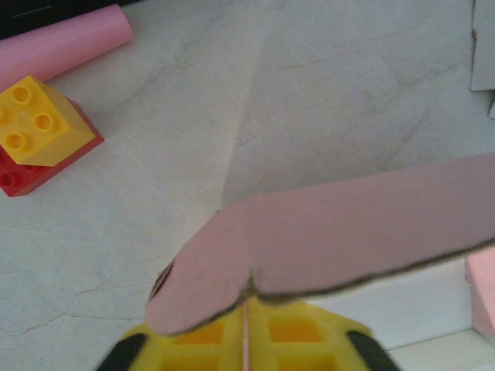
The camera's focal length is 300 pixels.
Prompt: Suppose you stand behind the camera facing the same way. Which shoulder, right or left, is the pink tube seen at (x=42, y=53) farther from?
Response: right

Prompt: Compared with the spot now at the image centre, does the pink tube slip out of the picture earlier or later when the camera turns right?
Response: earlier

